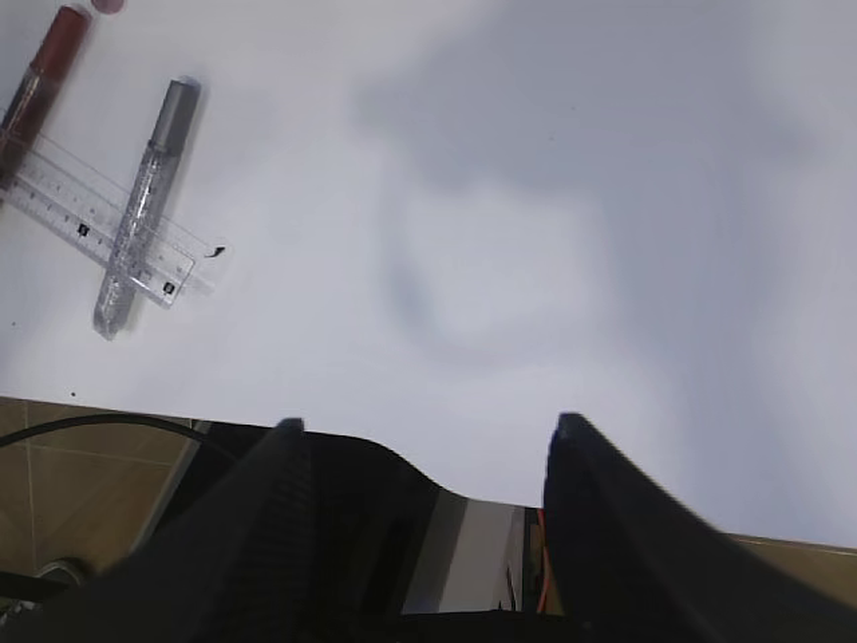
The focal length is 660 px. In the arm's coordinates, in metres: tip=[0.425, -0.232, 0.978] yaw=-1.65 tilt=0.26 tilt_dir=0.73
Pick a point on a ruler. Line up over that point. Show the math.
Ruler: at (70, 206)
Going straight down, the gripper lands at: (495, 253)
Error right in the picture ≈ -0.206 m
Error up in the picture ≈ 0.017 m
Picture right, in the arm's axes = (cos(yaw), sin(yaw)) = (cos(-1.65), sin(-1.65)) = (-0.079, -0.997)
Picture up, in the arm's axes = (-sin(yaw), cos(yaw)) = (0.997, -0.079)
Move = error right × picture right + error up × picture up = -0.206 × (-0.079, -0.997) + 0.017 × (0.997, -0.079) = (0.033, 0.204) m
New position = tip + move = (0.425, -0.232) + (0.033, 0.204) = (0.458, -0.028) m
Distance to move = √(0.033² + 0.204²) = 0.207 m
Lined up already (within 0.02 m)? 0.207 ≥ 0.02, so no
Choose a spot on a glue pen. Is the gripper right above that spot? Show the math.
Glue pen: at (162, 154)
Going straight down, the gripper lands at: (495, 253)
Error right in the picture ≈ -0.154 m
Error up in the picture ≈ 0.042 m
Picture right, in the arm's axes = (cos(yaw), sin(yaw)) = (cos(-1.65), sin(-1.65)) = (-0.079, -0.997)
Picture up, in the arm's axes = (-sin(yaw), cos(yaw)) = (0.997, -0.079)
Move = error right × picture right + error up × picture up = -0.154 × (-0.079, -0.997) + 0.042 × (0.997, -0.079) = (0.054, 0.150) m
New position = tip + move = (0.425, -0.232) + (0.054, 0.150) = (0.479, -0.082) m
Distance to move = √(0.054² + 0.150²) = 0.159 m
Lined up (within 0.02 m)? 0.159 ≥ 0.02, so no
